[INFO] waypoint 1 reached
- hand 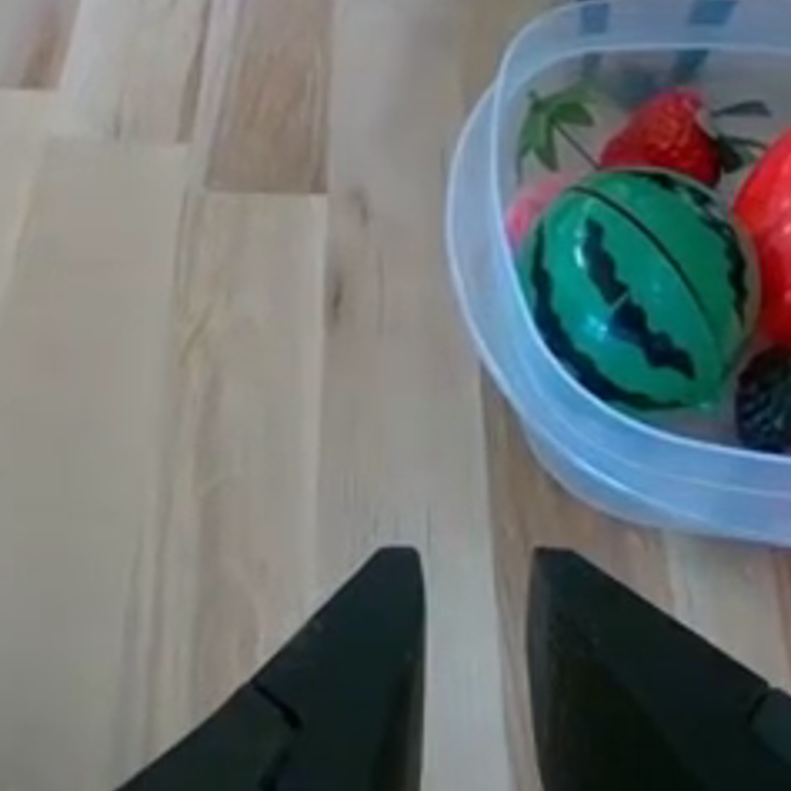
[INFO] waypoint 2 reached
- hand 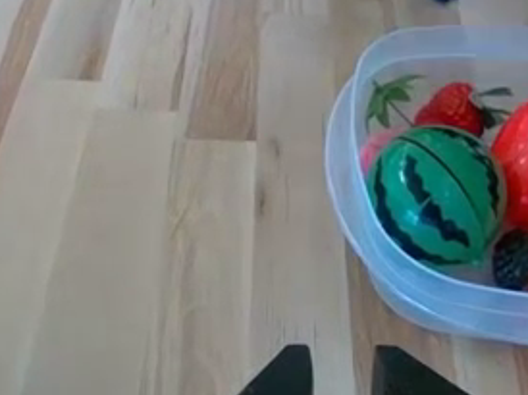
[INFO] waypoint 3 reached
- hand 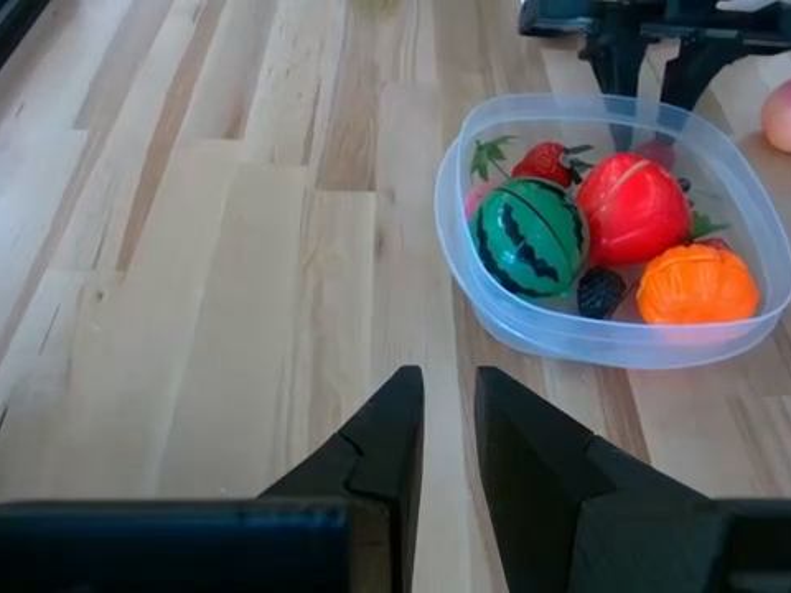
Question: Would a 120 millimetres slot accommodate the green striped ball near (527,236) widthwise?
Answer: yes

